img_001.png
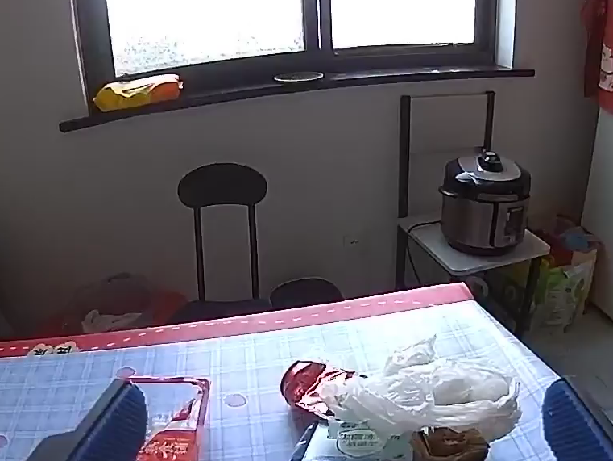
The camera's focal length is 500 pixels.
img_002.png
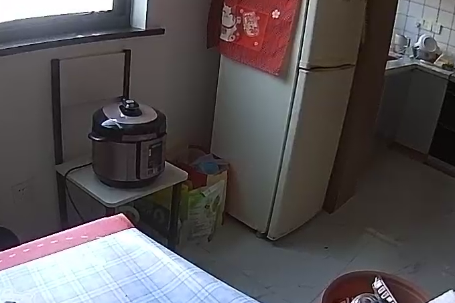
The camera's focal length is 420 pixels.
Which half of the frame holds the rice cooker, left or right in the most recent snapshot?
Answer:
left
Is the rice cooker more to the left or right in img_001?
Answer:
right
